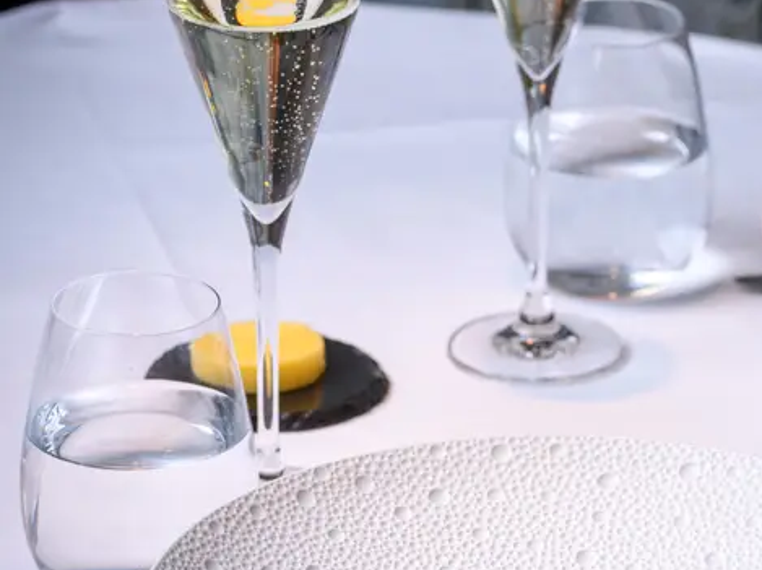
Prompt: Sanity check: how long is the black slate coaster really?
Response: 92 mm

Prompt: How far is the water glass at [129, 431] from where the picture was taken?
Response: 951 mm

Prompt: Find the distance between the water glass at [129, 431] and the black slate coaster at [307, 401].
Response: 178 mm

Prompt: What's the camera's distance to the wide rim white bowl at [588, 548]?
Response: 972 mm

